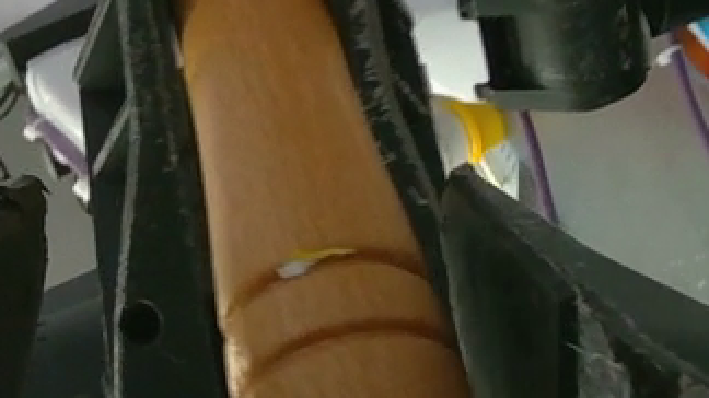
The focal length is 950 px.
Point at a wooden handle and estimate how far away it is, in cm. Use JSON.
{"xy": [346, 377], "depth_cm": 10.6}
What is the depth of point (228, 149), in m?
0.134
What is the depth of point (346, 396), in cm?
10.5
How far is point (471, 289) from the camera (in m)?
0.118
